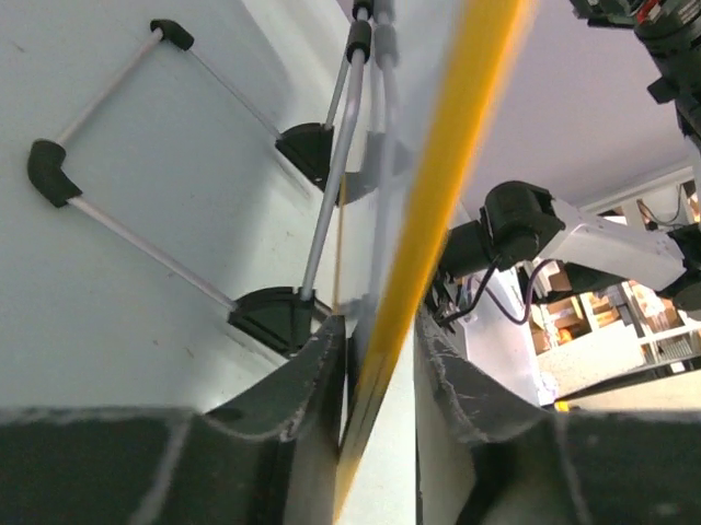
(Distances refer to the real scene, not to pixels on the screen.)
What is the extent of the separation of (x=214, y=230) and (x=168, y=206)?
0.097ft

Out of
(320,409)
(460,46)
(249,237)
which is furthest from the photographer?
(249,237)

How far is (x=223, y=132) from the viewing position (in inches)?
11.84

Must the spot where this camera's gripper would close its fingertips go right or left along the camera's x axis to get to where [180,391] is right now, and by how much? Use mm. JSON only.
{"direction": "left", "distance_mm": 82}

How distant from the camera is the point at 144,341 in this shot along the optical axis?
7.83 inches

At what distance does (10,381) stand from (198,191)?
0.436 ft

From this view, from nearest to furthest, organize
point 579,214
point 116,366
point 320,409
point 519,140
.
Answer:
1. point 320,409
2. point 116,366
3. point 579,214
4. point 519,140

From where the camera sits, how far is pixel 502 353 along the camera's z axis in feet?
2.421

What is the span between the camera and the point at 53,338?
0.555ft

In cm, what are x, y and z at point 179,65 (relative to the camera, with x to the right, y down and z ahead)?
(-10.1, -11.7, 28.7)

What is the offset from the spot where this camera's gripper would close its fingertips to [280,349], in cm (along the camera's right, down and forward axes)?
(-4.6, 2.7, 10.3)

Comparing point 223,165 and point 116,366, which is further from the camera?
point 223,165

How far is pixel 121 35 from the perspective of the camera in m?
0.253

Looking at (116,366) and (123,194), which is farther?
(123,194)

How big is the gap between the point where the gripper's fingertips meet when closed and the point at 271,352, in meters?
0.131

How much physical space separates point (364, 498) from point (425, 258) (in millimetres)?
260

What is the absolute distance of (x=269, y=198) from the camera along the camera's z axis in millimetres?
320

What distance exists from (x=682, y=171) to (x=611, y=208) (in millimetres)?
131

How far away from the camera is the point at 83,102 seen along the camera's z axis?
0.218 m

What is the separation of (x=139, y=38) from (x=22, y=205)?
0.134m

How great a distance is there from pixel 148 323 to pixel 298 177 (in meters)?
0.190

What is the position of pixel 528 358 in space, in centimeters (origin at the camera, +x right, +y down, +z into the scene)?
(36.0, 19.4, 92.5)

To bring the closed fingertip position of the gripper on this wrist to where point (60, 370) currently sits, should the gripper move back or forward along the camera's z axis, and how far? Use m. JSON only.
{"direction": "forward", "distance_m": 0.019}

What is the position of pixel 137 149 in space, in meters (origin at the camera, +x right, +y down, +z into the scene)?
(-0.102, -0.055, 0.234)

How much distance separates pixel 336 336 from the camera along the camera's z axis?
121mm

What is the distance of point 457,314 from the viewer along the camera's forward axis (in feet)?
1.778
